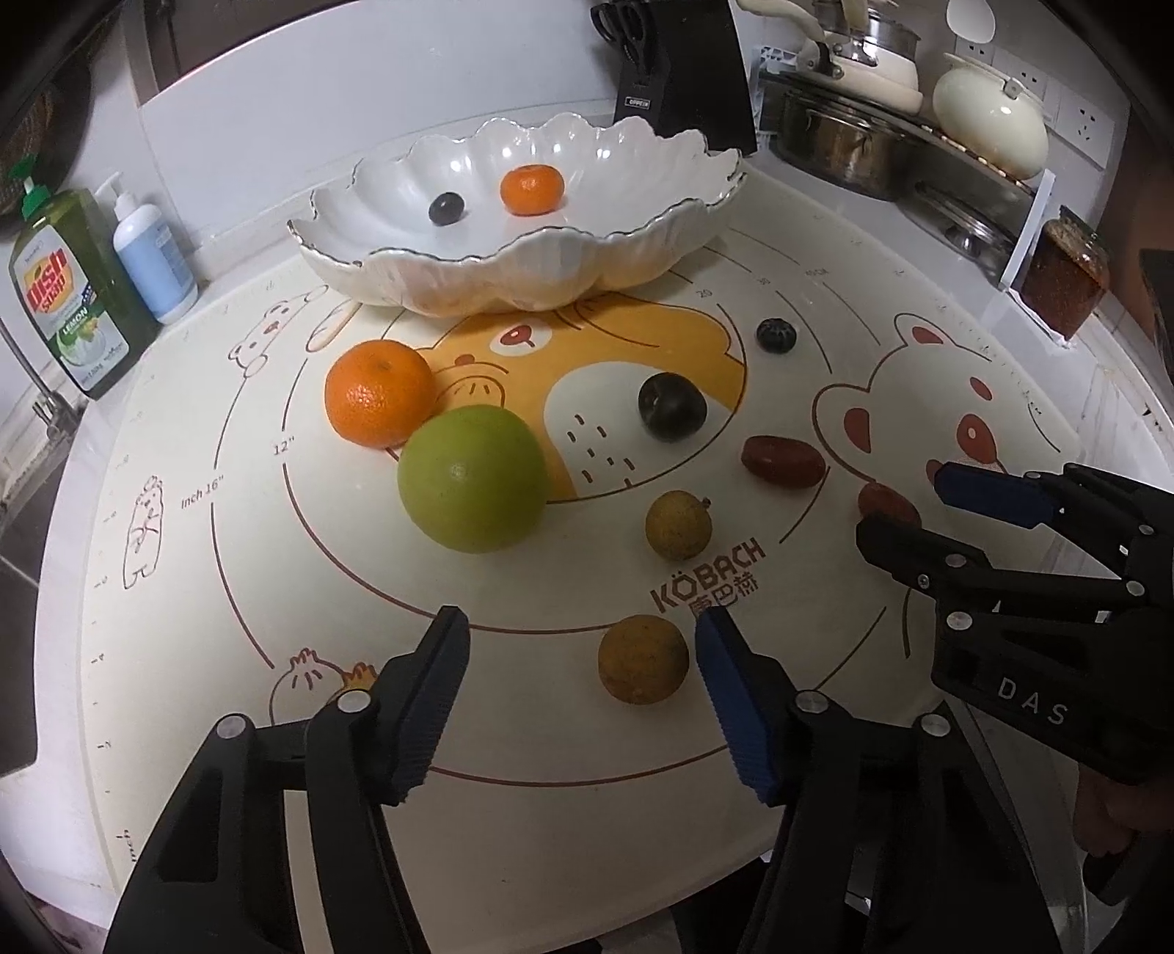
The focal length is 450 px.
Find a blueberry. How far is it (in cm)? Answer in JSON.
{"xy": [446, 207], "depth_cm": 27.0}
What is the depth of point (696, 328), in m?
0.219
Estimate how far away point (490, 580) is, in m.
0.151
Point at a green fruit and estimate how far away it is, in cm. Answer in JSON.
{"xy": [475, 485], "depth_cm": 12.6}
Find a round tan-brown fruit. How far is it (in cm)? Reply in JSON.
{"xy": [642, 650], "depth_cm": 11.7}
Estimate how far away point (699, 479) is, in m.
0.170
